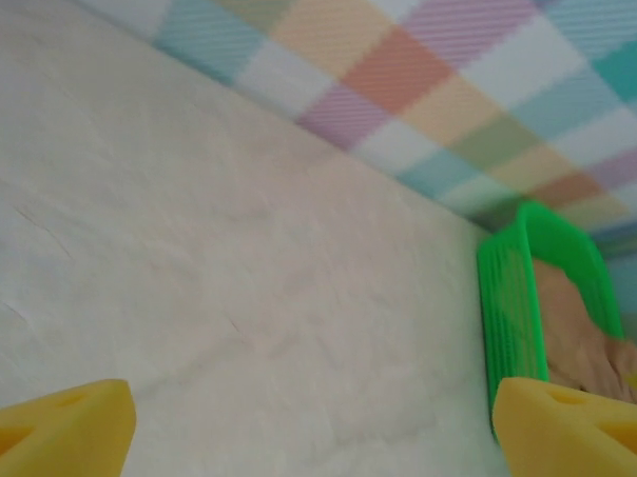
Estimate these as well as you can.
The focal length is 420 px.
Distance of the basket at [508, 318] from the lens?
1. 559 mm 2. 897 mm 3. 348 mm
1. 559 mm
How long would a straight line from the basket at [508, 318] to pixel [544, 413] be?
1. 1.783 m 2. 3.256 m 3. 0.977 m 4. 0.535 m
4. 0.535 m
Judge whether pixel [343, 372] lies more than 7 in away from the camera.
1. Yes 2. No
1. Yes
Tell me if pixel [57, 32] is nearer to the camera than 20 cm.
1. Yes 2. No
2. No
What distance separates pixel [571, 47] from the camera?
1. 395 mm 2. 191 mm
1. 395 mm
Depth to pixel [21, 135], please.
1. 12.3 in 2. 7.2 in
1. 12.3 in
